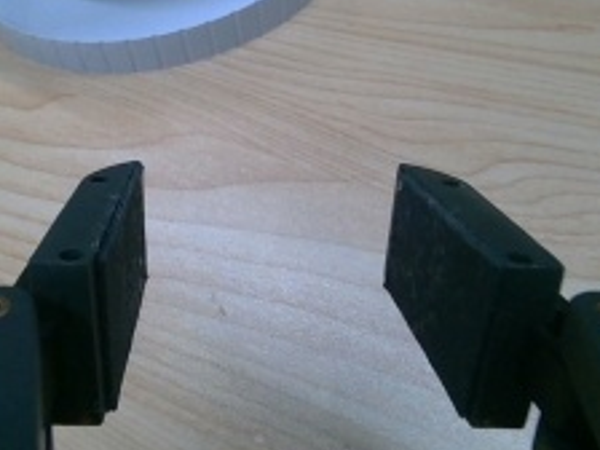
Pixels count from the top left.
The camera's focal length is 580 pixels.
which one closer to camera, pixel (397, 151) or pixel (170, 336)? Pixel (170, 336) is the nearer one.
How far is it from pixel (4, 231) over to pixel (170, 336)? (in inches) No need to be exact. It's about 3 inches.
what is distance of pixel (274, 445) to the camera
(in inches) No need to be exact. Depth: 5 inches.
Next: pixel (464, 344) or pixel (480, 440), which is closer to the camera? Pixel (464, 344).
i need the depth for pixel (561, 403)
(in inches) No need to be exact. Its depth is about 3 inches.
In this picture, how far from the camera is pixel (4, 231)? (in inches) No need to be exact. Depth: 7 inches.
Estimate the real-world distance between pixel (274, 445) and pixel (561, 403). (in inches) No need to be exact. Somewhere around 3 inches.
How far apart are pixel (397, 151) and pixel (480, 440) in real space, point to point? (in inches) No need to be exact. Roughly 3 inches in a straight line.
